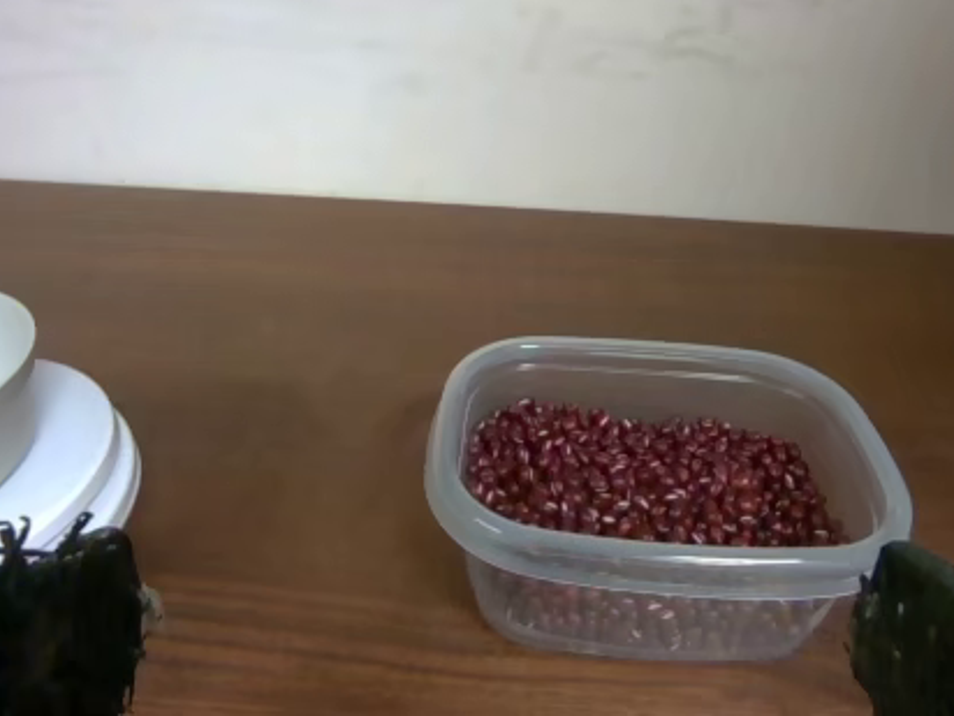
Tell me which way, left or right, the TCP should go for the tub seen at column 668, row 490.
(A) left (B) right

B

What depth would a depth sensor at the camera report for the tub seen at column 668, row 490?
(A) 28.1 cm (B) 15.8 cm

A

